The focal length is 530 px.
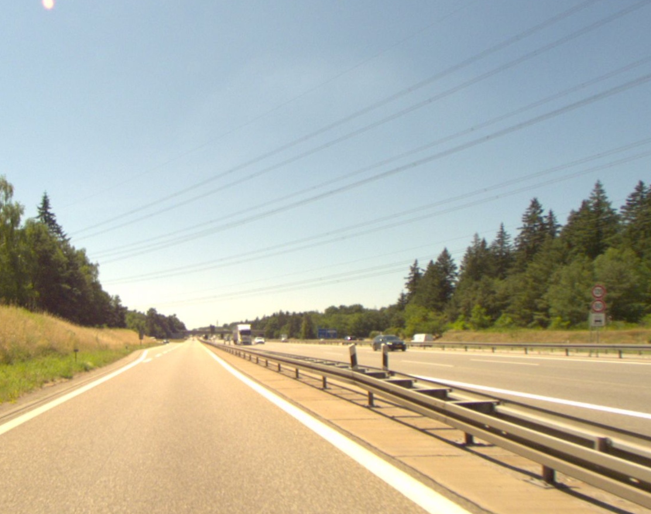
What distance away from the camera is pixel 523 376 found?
2131 cm

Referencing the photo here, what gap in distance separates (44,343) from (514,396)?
61.9 ft

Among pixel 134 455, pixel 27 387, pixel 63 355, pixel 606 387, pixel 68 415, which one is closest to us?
pixel 134 455

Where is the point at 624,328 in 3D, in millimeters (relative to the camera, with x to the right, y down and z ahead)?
(39824, 11047, 90049)

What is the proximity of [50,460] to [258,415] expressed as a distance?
4.91 metres

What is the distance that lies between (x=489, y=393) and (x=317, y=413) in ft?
19.7

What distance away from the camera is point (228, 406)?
12134 millimetres

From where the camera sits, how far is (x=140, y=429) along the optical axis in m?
8.80

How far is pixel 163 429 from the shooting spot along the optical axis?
8860 mm

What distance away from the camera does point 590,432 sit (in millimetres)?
9790

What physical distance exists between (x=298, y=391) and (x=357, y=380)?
4719 mm

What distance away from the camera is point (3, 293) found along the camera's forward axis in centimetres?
4794

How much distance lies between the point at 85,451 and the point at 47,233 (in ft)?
220

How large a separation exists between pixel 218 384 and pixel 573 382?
10913 mm

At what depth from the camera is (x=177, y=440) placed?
7.99m

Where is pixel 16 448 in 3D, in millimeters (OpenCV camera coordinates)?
(-4628, 2822, 6837)

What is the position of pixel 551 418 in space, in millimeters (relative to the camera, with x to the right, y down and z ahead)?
(3972, 3088, 11198)

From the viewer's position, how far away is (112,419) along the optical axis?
388 inches

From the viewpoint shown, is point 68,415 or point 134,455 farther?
point 68,415

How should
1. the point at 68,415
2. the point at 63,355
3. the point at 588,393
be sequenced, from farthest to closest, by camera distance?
the point at 63,355 → the point at 588,393 → the point at 68,415

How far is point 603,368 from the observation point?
81.9ft

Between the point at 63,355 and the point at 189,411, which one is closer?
the point at 189,411

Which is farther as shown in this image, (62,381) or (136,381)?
(136,381)
